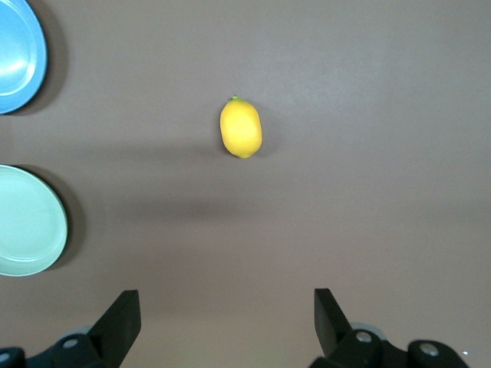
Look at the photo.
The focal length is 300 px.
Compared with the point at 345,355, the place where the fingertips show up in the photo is higher.
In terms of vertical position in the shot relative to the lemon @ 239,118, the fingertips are further down.
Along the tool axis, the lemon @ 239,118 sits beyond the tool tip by 275 mm.
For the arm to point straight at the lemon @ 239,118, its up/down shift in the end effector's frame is 124 mm up.
